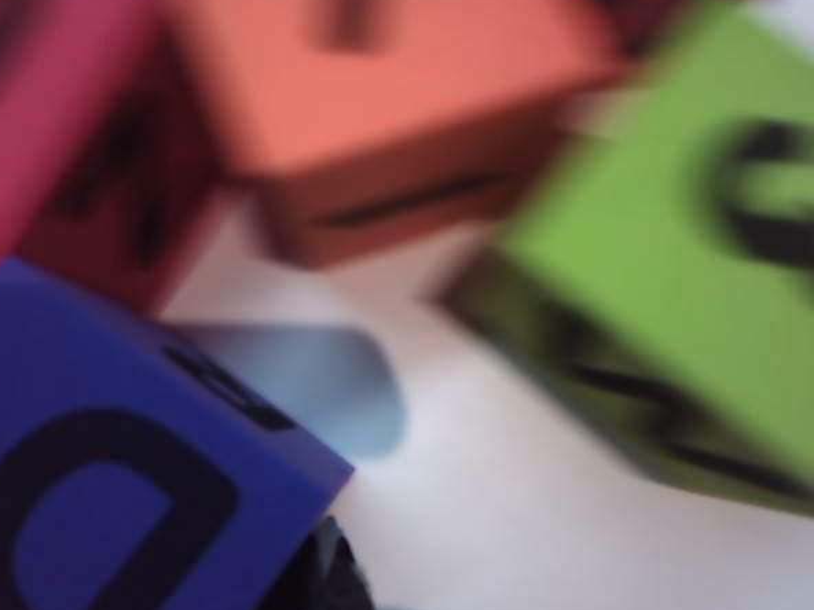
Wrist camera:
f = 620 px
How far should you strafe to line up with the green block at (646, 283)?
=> Right 0.041 metres
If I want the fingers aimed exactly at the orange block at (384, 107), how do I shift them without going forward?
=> Right 0.009 metres; up 0.063 metres
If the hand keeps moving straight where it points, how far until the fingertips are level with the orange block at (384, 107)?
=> Around 0.018 metres
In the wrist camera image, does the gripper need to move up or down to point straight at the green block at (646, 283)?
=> Up
